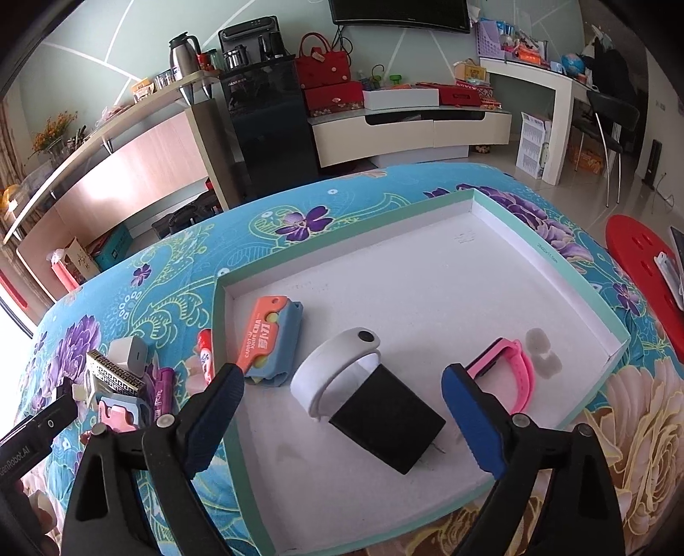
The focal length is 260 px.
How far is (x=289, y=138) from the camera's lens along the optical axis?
39.77 inches

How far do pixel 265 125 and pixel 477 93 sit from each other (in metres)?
1.312

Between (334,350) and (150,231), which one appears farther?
(150,231)

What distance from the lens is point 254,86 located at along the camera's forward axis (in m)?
0.777

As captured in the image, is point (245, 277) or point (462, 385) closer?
point (462, 385)

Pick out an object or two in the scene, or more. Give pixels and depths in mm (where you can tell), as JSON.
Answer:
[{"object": "tray", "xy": [616, 325]}, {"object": "black charger", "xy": [387, 421], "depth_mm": 120}, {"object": "pink watch", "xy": [511, 370], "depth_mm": 150}, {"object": "white wristband", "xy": [338, 370], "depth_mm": 133}, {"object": "orange-and-blue utility knife", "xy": [272, 338], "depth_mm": 181}]

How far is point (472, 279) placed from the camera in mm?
209

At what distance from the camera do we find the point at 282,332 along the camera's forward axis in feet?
0.606

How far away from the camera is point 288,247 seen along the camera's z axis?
0.233 meters

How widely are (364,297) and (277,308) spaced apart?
0.072m

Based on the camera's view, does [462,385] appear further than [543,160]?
No

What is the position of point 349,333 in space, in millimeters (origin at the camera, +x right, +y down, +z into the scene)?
(5, 22, 147)

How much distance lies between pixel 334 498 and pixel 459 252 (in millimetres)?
229

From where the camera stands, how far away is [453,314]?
191 millimetres

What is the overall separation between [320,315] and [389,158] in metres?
1.343

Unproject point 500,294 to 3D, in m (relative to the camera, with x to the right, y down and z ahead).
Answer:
(0.135, 0.001, 0.193)

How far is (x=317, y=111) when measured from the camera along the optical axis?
1.104m

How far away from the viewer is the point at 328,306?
217 mm
